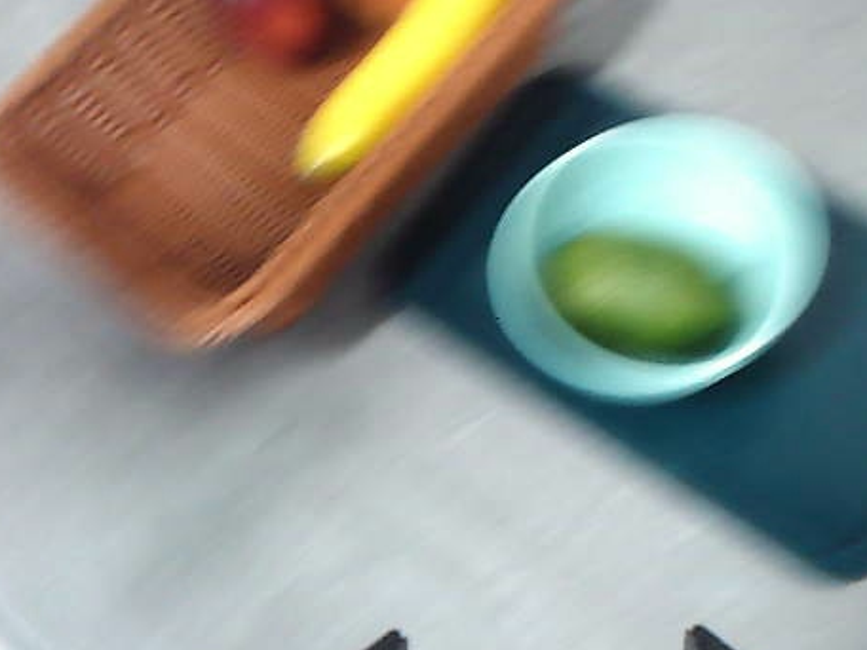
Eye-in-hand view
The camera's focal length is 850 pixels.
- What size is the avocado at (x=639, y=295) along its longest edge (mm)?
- 85 mm
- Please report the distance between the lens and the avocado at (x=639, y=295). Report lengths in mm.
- 346 mm
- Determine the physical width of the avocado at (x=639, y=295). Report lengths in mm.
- 47 mm
